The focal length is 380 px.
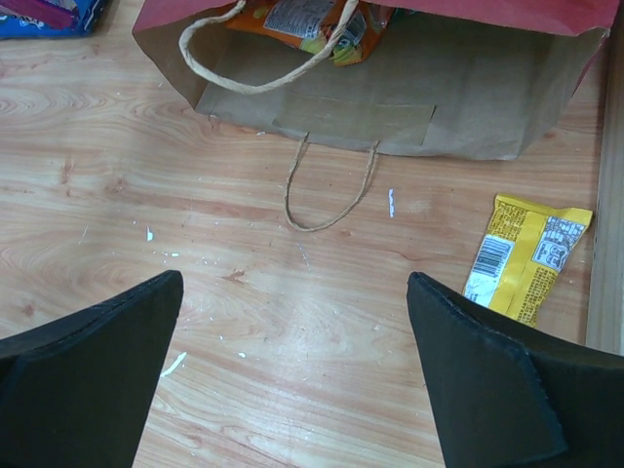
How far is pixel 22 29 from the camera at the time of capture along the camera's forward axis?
556mm

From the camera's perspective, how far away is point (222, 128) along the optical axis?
411 millimetres

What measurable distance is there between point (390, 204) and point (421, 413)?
16.8 cm

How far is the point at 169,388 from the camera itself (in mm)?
348

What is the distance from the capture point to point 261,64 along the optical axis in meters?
0.413

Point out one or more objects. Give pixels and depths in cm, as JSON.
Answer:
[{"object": "orange packet", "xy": [302, 19], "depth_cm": 36.6}, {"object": "yellow packet", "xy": [526, 255], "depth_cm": 26.7}]

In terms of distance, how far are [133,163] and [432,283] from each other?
40.7 cm

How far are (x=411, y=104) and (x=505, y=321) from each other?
0.281 meters

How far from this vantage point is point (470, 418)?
0.093 meters

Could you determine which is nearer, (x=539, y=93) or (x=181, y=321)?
(x=539, y=93)

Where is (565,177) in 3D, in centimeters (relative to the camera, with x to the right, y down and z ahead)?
(19.9, -4.2, 29.2)

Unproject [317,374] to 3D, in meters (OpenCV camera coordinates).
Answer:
(0.007, 0.118, 0.311)

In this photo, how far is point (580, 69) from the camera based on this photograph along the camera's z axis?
19.3 centimetres

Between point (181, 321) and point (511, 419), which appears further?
point (181, 321)

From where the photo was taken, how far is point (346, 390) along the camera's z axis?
301 millimetres

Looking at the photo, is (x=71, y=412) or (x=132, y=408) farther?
(x=132, y=408)

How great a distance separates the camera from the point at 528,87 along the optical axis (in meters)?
0.290

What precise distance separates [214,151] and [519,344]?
1.227 ft
